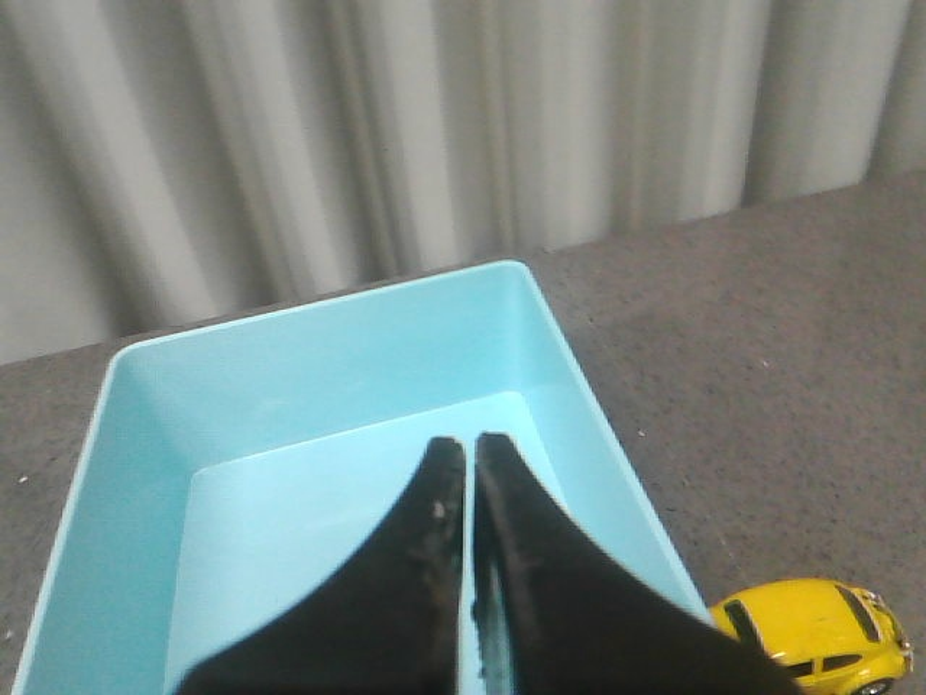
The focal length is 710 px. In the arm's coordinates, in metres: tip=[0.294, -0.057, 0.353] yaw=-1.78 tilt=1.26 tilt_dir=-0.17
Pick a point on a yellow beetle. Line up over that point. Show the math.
Yellow beetle: at (831, 630)
Spot straight below the gripper: below the image
Error right in the image ≈ 0.138 m
Error up in the image ≈ 0.079 m
Image right, in the arm's axes = (cos(yaw), sin(yaw)) = (cos(-1.78), sin(-1.78)) = (-0.208, -0.978)
Image up, in the arm's axes = (-sin(yaw), cos(yaw)) = (0.978, -0.208)
Move = error right · image right + error up · image up = 0.138 · (-0.208, -0.978) + 0.079 · (0.978, -0.208) = (0.049, -0.151) m
New position = tip + move = (0.294, -0.057) + (0.049, -0.151) = (0.343, -0.208) m
Distance to move = √(0.049² + (-0.151)²) = 0.159 m
Already lined up (within 0.02 m)? 0.159 ≥ 0.02, so no
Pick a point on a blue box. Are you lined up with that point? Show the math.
Blue box: at (252, 445)
Spot straight below the gripper: below the image
Error right in the image ≈ -0.149 m
Error up in the image ≈ 0.233 m
Image right, in the arm's axes = (cos(yaw), sin(yaw)) = (cos(-1.78), sin(-1.78)) = (-0.208, -0.978)
Image up, in the arm's axes = (-sin(yaw), cos(yaw)) = (0.978, -0.208)
Move = error right · image right + error up · image up = -0.149 · (-0.208, -0.978) + 0.233 · (0.978, -0.208) = (0.259, 0.097) m
New position = tip + move = (0.294, -0.057) + (0.259, 0.097) = (0.553, 0.040) m
Distance to move = √(0.259² + 0.097²) = 0.277 m
Lined up (within 0.02 m)? 0.277 ≥ 0.02, so no
